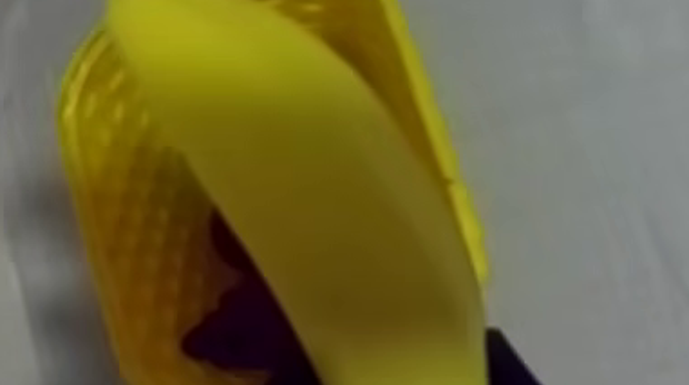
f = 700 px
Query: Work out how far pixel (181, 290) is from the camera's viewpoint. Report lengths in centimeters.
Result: 38.0 centimeters
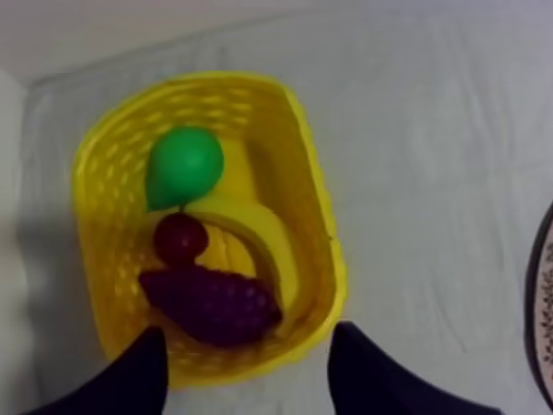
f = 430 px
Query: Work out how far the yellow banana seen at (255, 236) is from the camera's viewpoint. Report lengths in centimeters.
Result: 38.3 centimeters
